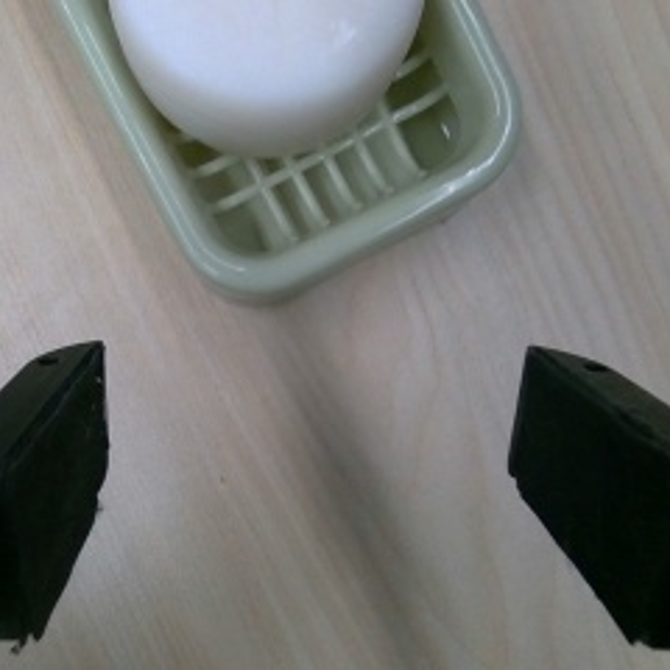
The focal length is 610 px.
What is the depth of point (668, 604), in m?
0.067
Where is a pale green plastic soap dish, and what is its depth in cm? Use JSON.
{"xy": [277, 219], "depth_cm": 15.2}
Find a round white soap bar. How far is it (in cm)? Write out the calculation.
Pixel: (266, 73)
Endpoints: (138, 78), (389, 78)
Apparent size = 389 - 138 = 251 px
Real size ~ 5.1 cm
Distance from the camera = focal length * real size / apparent size = 610 * 5.1 / 251 = 12.4 cm
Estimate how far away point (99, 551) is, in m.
0.173
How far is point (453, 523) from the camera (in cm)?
17.0
